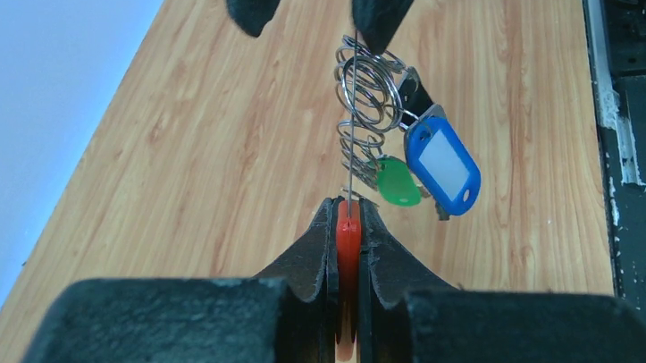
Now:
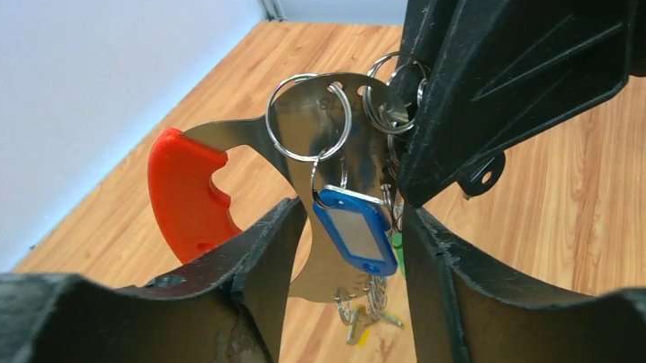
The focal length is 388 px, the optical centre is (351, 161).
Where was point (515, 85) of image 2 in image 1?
moved
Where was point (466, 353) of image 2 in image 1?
on the gripper
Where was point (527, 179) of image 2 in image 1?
[456, 55]
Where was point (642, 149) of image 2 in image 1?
out of view
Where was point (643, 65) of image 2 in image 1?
moved
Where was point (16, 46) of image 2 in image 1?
out of view
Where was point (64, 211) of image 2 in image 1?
[42, 222]
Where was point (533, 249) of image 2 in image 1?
[471, 116]
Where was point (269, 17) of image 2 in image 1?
out of view
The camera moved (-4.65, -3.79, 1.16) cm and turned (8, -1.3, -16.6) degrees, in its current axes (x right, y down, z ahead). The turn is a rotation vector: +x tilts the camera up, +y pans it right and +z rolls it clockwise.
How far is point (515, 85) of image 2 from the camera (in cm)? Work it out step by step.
Same point in image 1: it moved, so can't triangulate
Estimated depth ~ 11.8 cm
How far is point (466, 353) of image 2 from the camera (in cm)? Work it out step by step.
Same point in image 1: it moves with the camera, so can't triangulate
Estimated depth ~ 6.6 cm
